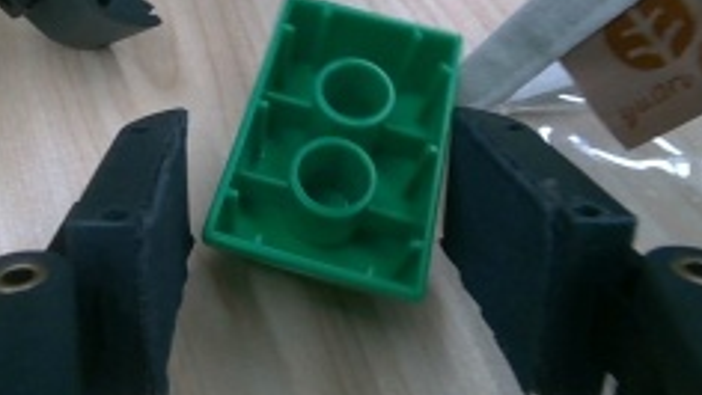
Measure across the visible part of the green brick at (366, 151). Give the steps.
Physical size ≈ 2.8 cm
Endpoints: (241, 119), (443, 171)
Size in pixels = √((443 − 241)² + (171 − 119)²) = 209 px
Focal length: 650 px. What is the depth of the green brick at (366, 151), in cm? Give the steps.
Depth = focal length × physical size ÷ size in pixels = 650 × 2.8 ÷ 209 = 8.7 cm
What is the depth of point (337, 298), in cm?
11.0
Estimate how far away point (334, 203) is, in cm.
9.3
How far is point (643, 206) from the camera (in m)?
0.12
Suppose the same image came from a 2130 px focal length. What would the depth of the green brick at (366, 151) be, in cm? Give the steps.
Depth = focal length × physical size ÷ size in pixels = 2130 × 2.8 ÷ 209 = 28.5 cm
